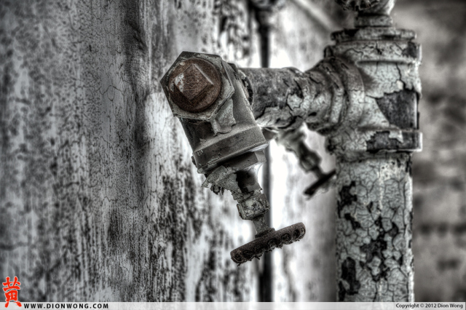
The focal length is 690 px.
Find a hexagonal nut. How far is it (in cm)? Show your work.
Position in the image: (197, 85)
Endpoints: (170, 106), (226, 63)
Apparent span = sqrt((226 - 170)^2 + (106 - 63)^2) = 71 px
Real span: about 4.9 cm
Distance = focal length * real span / apparent span = 690 * 4.9 / 71 = 47.6 cm
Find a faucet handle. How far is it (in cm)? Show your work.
Position in the image: (268, 242)
Endpoints: (231, 258), (305, 227)
Apparent span = sqrt((305 - 231)^2 + (258 - 227)^2) = 80 px
Real span: about 5.7 cm
Distance = focal length * real span / apparent span = 690 * 5.7 / 80 = 49.2 cm
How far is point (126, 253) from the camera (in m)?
0.517
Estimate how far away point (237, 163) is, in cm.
49.7
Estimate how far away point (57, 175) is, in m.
0.456
